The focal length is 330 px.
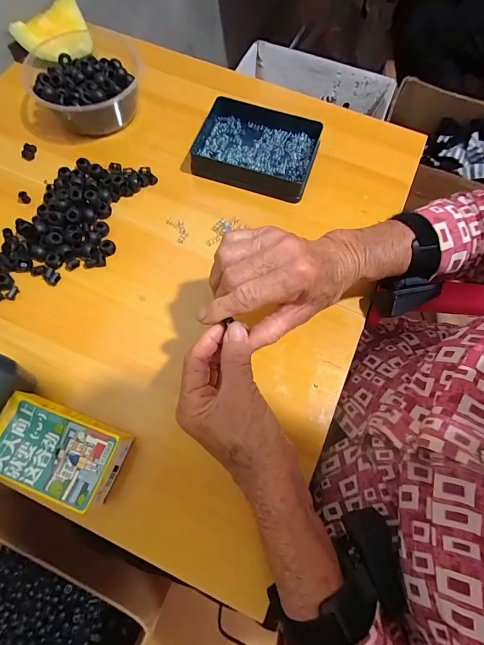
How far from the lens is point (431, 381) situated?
11.31 inches

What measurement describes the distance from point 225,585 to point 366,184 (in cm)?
46.1

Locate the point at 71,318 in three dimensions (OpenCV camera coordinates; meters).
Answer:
(-0.185, -0.004, 0.360)

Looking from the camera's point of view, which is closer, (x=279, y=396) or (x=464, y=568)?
(x=464, y=568)

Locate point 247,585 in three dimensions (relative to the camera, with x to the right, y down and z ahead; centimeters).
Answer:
(0.4, 20.9, 26.4)

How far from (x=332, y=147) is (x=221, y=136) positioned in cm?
15.2

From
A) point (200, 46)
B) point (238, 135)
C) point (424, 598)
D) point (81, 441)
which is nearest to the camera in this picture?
point (424, 598)

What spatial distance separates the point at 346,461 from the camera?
1.069 feet

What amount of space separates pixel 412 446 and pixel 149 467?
0.226 m

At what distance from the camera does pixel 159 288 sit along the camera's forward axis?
374 millimetres

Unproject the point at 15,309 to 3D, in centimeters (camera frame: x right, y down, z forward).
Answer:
(-24.6, -1.4, 36.1)

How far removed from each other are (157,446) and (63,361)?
0.432 feet

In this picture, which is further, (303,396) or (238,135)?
(238,135)

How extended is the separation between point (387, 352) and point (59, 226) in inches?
15.78

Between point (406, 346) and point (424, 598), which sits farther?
point (406, 346)

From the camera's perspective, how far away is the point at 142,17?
2.539ft

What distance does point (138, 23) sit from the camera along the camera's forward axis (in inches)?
30.60

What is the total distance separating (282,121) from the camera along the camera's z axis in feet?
1.442

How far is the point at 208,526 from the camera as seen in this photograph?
28.4 cm

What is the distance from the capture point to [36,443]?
0.281 metres

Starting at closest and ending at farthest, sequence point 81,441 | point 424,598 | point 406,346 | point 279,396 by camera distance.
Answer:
point 424,598 < point 81,441 < point 279,396 < point 406,346

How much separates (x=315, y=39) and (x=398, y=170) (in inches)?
37.96

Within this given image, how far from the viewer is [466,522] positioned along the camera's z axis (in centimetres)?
20.7
